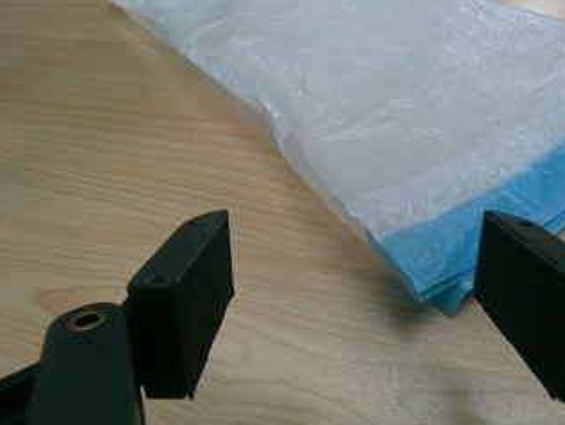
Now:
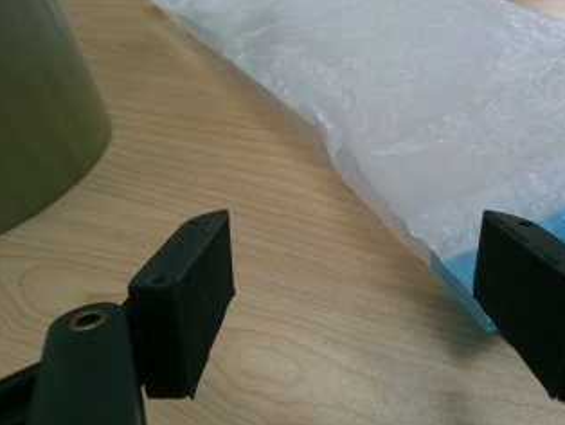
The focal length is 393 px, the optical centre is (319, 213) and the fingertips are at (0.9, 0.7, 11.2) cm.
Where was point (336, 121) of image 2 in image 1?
[284, 110]
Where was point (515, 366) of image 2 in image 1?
[449, 334]
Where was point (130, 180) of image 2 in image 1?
[83, 178]
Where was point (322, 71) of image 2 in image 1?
[275, 61]
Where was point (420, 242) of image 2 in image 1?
[357, 221]
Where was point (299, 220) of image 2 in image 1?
[250, 208]
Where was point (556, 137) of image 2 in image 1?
[498, 117]
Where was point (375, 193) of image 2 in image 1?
[317, 177]
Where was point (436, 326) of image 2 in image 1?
[376, 302]
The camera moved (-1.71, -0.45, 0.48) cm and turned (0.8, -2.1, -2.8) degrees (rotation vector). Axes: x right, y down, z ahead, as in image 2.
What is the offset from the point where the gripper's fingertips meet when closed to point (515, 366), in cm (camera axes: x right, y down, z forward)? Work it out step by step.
In image 1: (449, 334)
Lens distortion: small
With the camera's turn undone = (449, 334) rotated by (-0.8, 2.1, 2.8) degrees = (459, 348)
Shift in x = 459 - 515 = -56 px
Pixels from centre = 459 - 319 = 140 px
Depth = (focal length * move right - pixels from centre * move ahead) / shift = (393 * (-1.71) - 140 * 0.48) / (-56) = (-672.03 - 67.2) / (-56) = -739.23 / (-56) = 13.2 cm
Right of the camera = (x - centre x) * depth / focal length = (515 - 319) * 13.2 / 393 = 6.6 cm
Down from the camera = (y - centre y) * depth / focal length = (366 - 213) * 13.2 / 393 = 5.1 cm
From the fingertips = (right, down, depth) - fingertips = (6.6, 5.1, 13.2) - (0.9, 0.7, 11.2) = (5.7, 4.4, 2.0) cm
If I closed now, would that point be between the fingertips? no
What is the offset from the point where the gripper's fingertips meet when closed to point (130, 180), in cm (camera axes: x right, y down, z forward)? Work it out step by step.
In image 1: (83, 178)
Lens distortion: small
With the camera's turn undone = (83, 178) rotated by (-0.8, 2.1, 2.8) degrees = (104, 173)
Shift in x = 104 - 130 = -26 px
Pixels from centre = 104 - 319 = -215 px
Depth = (focal length * move right - pixels from centre * move ahead) / shift = (393 * (-1.71) - (-215) * 0.48) / (-26) = (-672.03 - (-103.2)) / (-26) = -568.83 / (-26) = 21.9 cm
Right of the camera = (x - centre x) * depth / focal length = (130 - 319) * 21.9 / 393 = -10.5 cm
Down from the camera = (y - centre y) * depth / focal length = (180 - 213) * 21.9 / 393 = -1.8 cm
From the fingertips = (right, down, depth) - fingertips = (-10.5, -1.8, 21.9) - (0.9, 0.7, 11.2) = (-11.4, -2.5, 10.7) cm
If I closed now, would that point be between the fingertips? no
